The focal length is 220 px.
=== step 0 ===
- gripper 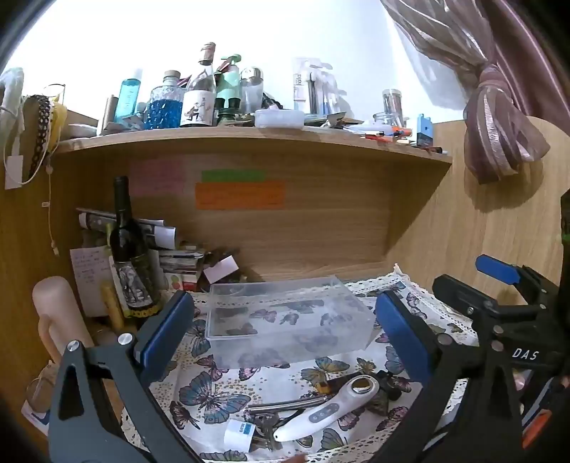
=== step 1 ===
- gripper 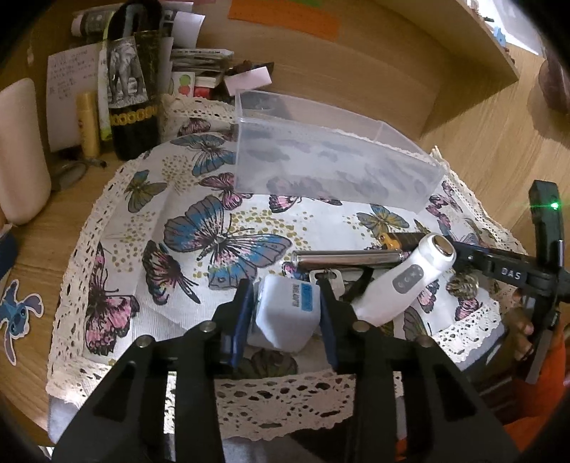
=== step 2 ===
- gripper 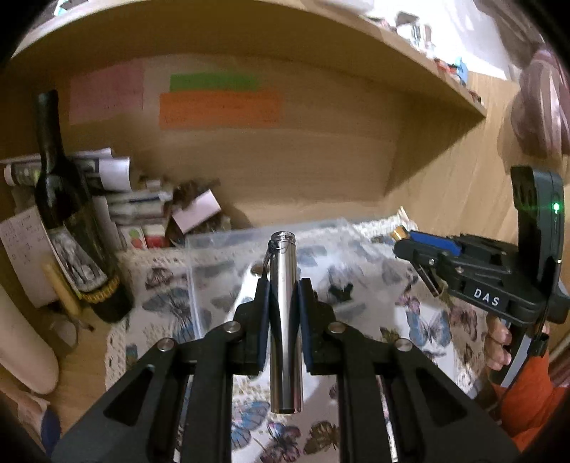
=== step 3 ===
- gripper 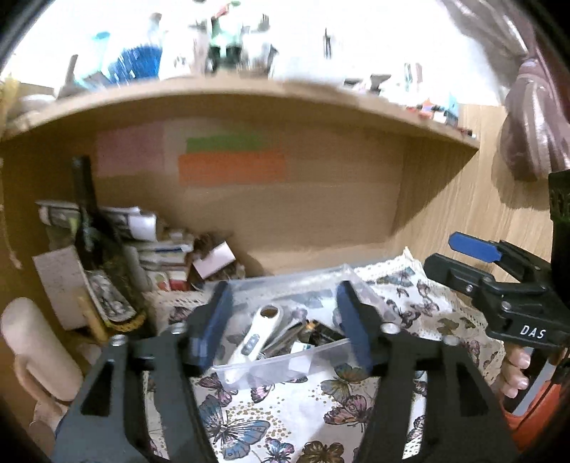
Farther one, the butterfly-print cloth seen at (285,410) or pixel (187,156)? Pixel (187,156)
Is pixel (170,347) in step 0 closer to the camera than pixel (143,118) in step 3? Yep
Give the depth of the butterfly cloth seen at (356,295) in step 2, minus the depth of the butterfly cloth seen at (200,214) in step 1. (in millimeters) 150 mm
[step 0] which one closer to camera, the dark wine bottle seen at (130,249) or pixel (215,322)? The dark wine bottle seen at (130,249)
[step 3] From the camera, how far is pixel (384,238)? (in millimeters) 570 mm
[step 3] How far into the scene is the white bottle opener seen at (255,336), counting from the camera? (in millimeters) 290 mm
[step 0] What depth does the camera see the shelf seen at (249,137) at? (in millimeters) 264 mm
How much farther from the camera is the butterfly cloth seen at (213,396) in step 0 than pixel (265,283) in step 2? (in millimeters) 108 mm
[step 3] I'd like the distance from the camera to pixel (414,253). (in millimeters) 484 mm
